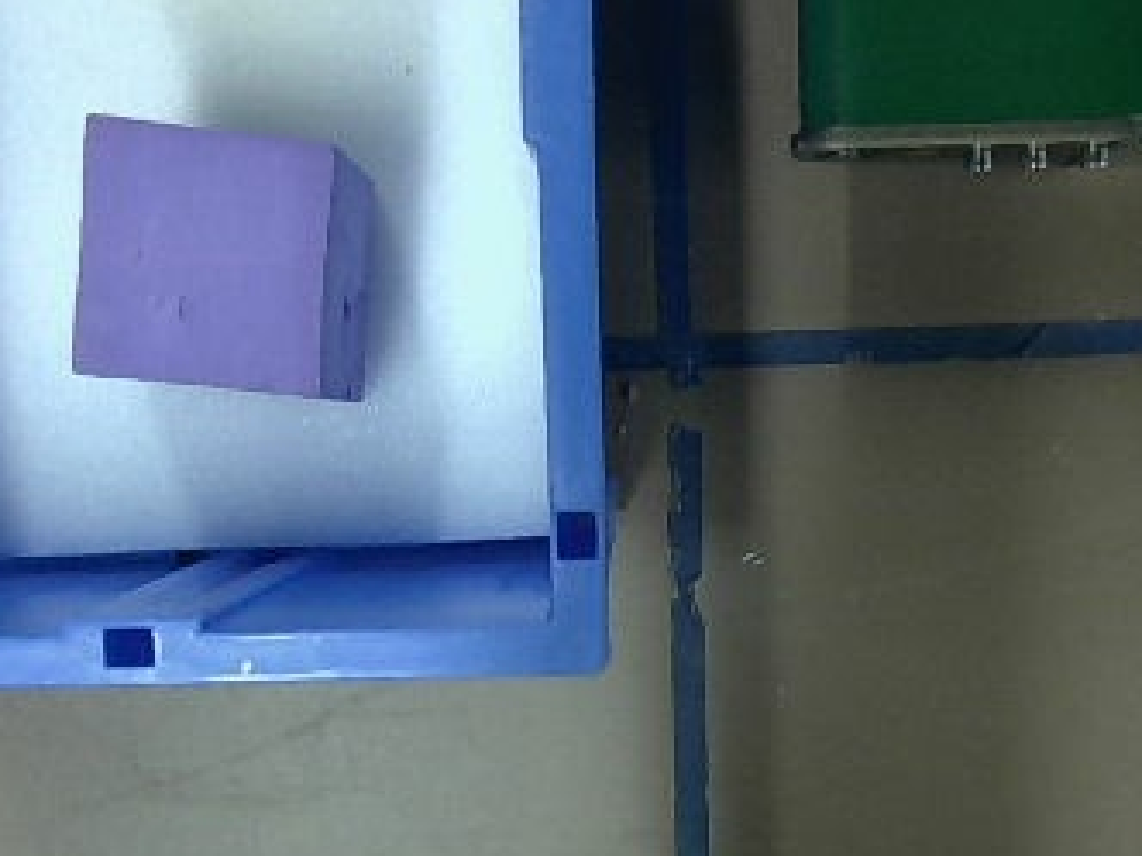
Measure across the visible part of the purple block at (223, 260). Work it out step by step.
True size: about 5.8 cm
Endpoints: (213, 387), (233, 137)
Size in the image = sqrt((233 - 213)^2 + (387 - 137)^2) = 251 px
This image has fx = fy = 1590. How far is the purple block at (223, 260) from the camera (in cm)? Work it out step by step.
Depth = focal length * true size / size in the image = 1590 * 5.8 / 251 = 36.7 cm
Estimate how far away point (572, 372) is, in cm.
33.0
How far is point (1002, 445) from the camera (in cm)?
46.0
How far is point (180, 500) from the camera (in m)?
0.432
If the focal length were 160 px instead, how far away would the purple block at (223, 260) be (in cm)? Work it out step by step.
Depth = focal length * true size / size in the image = 160 * 5.8 / 251 = 3.7 cm
